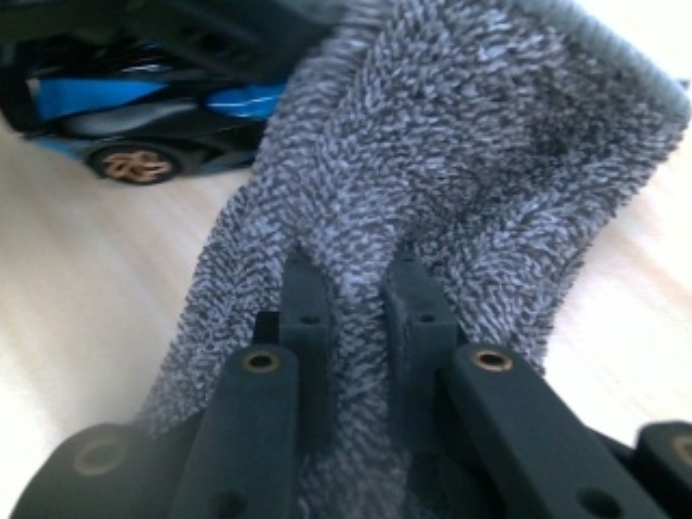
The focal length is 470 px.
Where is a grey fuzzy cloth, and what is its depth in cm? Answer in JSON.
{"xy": [476, 124], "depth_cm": 7.7}
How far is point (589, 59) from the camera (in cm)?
7.2
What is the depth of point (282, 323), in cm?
7.1
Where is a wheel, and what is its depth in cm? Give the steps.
Location: (141, 165)
Opposite edges: (89, 164), (193, 164)
Span in pixels = 193 − 89 = 104 px
Real span ≈ 2.7 cm
Distance = focal length × real span ÷ span in pixels = 470 × 2.7 ÷ 104 = 12.2 cm
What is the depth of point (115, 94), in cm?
11.7
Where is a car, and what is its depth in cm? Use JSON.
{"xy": [145, 115], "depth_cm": 11.7}
